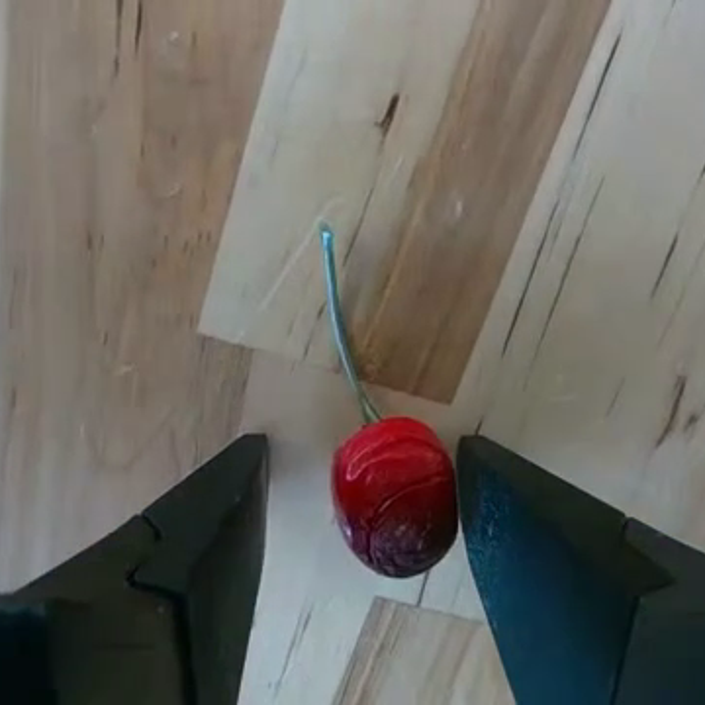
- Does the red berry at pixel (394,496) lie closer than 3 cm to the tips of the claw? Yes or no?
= Yes
